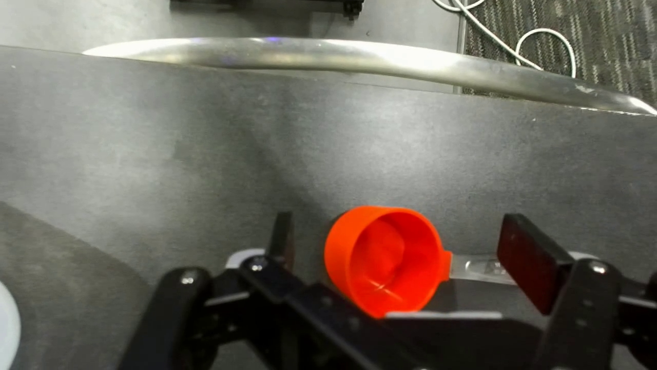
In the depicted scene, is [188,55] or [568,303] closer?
[568,303]

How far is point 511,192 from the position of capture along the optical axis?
0.732ft

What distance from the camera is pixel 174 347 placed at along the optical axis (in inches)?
3.17

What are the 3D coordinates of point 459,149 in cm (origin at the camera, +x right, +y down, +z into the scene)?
(7.7, -2.1, 22.2)

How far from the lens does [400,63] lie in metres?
0.307

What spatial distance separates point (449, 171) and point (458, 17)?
105.1cm

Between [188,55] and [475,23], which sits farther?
[475,23]

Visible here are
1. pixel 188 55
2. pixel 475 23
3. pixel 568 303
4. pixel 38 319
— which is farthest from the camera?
pixel 475 23

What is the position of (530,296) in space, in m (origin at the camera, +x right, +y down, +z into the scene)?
(0.073, 0.040, 0.137)

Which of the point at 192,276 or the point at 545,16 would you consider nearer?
the point at 192,276

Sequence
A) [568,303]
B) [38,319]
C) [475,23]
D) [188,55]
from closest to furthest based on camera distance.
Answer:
[568,303]
[38,319]
[188,55]
[475,23]

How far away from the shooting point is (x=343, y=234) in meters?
0.186

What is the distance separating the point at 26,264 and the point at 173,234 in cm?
8.2

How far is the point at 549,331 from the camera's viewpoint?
7.8 centimetres

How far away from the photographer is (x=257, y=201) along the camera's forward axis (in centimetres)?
21.5

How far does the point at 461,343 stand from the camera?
0.085 meters

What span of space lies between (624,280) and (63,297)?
0.845ft

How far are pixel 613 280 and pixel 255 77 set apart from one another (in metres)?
0.188

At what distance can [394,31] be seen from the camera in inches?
42.78

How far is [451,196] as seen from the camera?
0.726 ft

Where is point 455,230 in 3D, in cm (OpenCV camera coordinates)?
(7.4, 2.7, 22.1)

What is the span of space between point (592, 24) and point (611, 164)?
3.985 feet

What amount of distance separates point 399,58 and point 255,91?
5.58 inches
